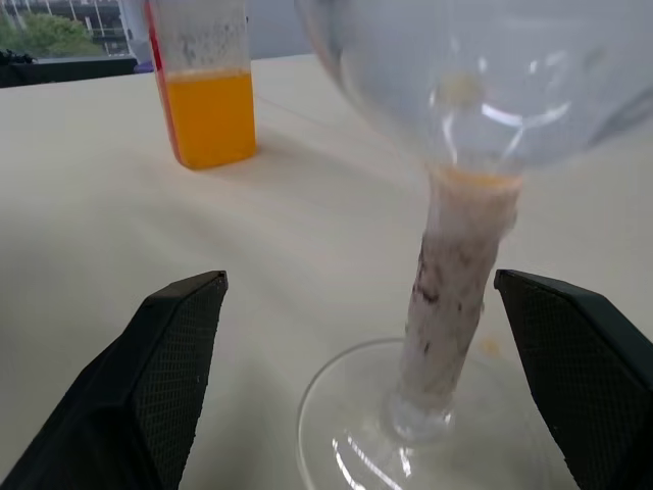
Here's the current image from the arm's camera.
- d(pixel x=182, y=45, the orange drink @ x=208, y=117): 4.6 centimeters
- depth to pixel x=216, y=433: 11.1 centimeters
